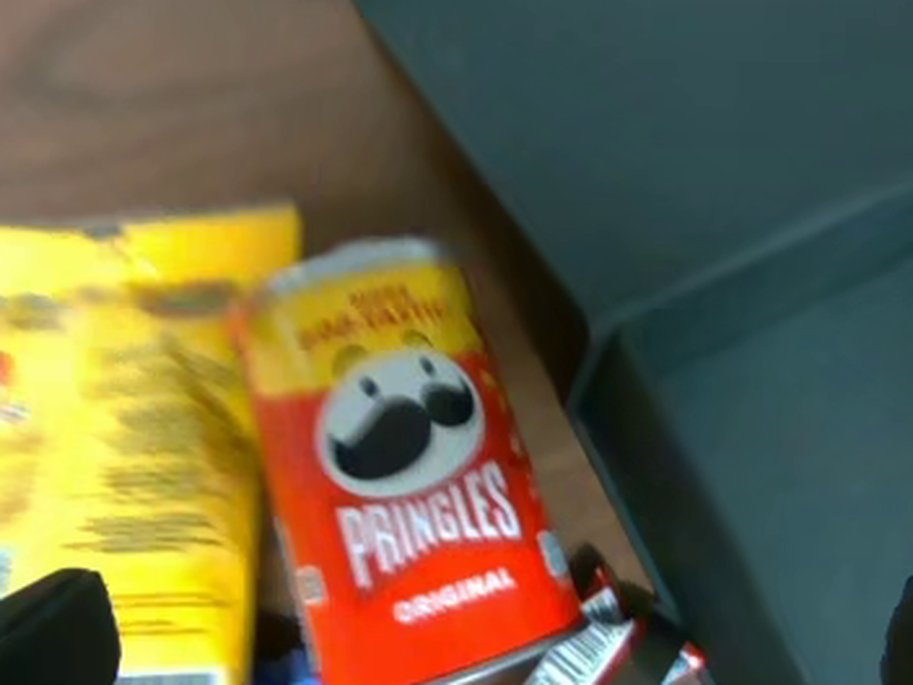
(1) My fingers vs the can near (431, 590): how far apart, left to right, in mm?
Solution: 13mm left
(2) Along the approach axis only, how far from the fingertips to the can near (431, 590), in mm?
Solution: 68mm
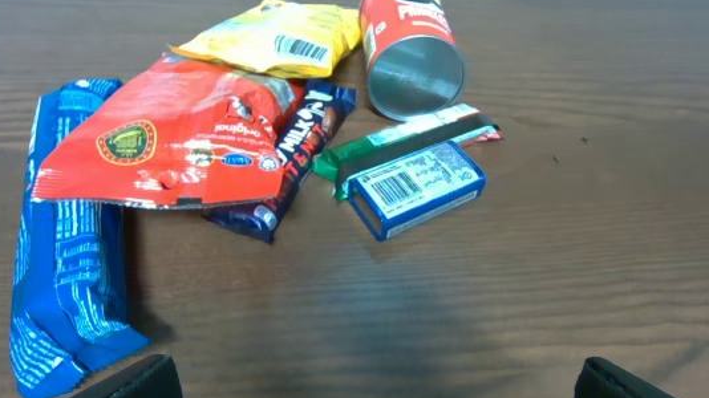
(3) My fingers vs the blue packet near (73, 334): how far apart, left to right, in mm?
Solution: 124mm left
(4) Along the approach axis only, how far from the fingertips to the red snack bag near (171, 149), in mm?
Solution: 139mm
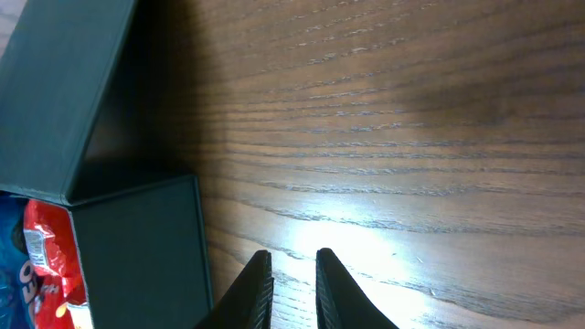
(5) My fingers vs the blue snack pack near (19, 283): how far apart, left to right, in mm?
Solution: 206mm left
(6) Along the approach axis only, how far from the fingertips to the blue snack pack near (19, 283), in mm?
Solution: 92mm
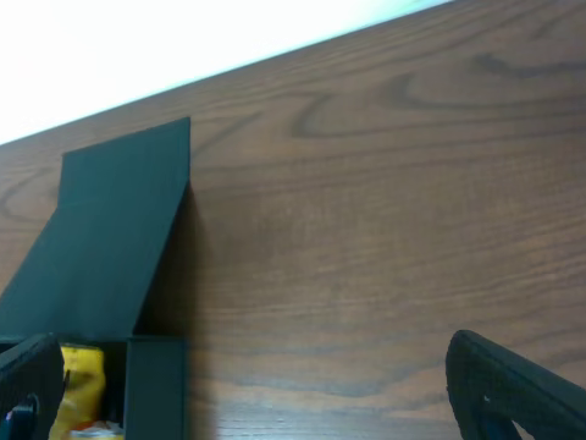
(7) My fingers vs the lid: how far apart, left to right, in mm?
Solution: 169mm left
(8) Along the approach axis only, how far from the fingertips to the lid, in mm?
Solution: 241mm
